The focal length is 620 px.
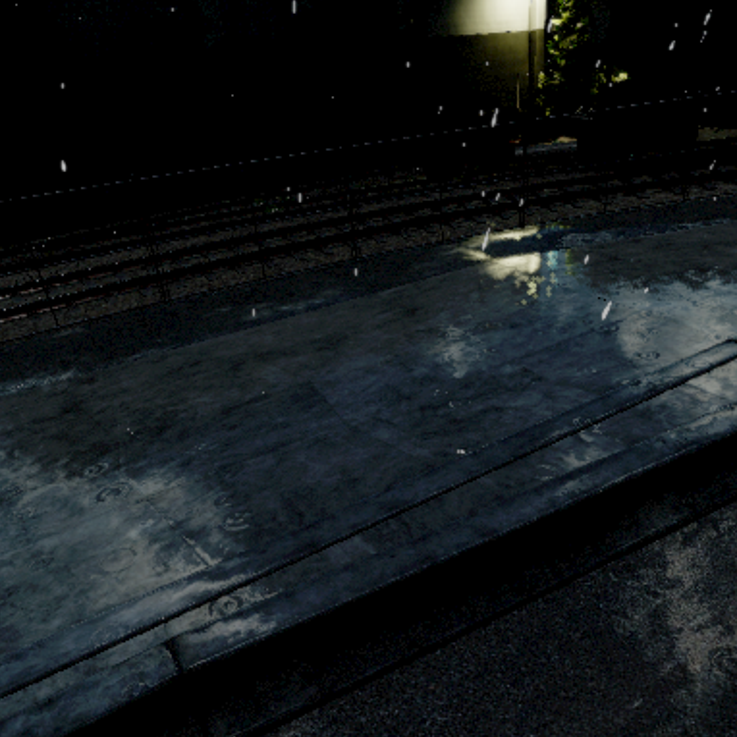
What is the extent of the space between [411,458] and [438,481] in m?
0.48

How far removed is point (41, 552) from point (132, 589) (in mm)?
1016

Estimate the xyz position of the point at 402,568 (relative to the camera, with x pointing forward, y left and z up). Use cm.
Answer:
(390, -22, -132)

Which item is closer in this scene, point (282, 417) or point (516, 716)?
point (516, 716)

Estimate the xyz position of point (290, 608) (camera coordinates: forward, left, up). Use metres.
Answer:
(3.65, 0.49, -1.50)

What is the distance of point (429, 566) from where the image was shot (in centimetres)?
391

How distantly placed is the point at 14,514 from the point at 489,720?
4.19 meters

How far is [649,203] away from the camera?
15.2 m

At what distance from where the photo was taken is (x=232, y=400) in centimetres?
679

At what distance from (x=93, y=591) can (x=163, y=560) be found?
19.4 inches

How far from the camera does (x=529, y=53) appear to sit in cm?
3688

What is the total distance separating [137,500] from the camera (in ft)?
16.5

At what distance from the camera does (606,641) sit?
351cm

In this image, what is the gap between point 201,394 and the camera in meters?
7.04

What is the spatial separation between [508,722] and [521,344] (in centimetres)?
495

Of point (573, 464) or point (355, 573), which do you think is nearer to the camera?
point (355, 573)

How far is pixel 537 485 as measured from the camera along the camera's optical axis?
15.3ft

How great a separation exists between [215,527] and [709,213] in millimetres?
13103

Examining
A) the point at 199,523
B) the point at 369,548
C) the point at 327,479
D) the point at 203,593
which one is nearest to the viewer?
the point at 203,593

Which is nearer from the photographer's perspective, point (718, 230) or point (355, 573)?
point (355, 573)

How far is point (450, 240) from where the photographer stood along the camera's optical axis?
13826 mm

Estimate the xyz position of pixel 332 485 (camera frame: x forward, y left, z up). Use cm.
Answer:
(495, 29, -97)

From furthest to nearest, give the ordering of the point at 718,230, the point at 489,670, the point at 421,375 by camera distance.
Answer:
1. the point at 718,230
2. the point at 421,375
3. the point at 489,670
